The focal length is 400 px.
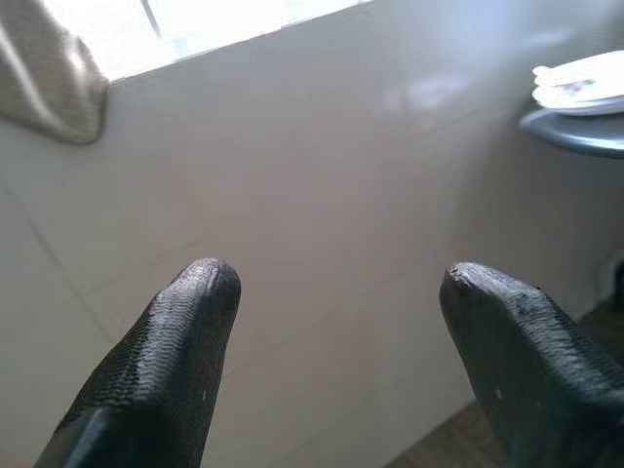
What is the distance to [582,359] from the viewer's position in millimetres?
61

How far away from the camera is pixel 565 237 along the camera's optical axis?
948 millimetres

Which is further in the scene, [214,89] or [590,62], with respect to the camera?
[590,62]

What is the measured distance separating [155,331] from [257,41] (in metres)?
0.535

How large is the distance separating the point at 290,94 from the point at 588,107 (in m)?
0.434

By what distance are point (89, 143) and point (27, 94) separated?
76mm

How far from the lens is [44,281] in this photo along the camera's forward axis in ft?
1.697

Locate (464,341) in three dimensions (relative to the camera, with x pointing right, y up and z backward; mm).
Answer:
(35, -25, -93)

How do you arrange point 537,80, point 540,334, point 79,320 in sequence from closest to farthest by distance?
point 540,334
point 79,320
point 537,80

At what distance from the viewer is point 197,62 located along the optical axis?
1.653ft

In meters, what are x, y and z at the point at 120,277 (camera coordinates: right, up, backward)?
(-0.271, -0.060, -0.556)

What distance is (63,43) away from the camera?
1.445 ft

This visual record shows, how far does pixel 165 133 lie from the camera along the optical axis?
0.515 m

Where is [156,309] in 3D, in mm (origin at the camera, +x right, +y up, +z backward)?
(-29, -14, -73)

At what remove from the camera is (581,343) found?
0.207 feet

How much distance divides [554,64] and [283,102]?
1.859 ft

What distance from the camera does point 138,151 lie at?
1.669 ft

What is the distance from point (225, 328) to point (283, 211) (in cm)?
53.7

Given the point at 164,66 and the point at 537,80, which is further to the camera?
the point at 537,80

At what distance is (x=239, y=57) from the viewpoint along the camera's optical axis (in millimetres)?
523

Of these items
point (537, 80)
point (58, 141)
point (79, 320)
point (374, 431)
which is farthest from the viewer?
point (374, 431)

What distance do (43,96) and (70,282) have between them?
237 millimetres

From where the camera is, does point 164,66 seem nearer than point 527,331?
No
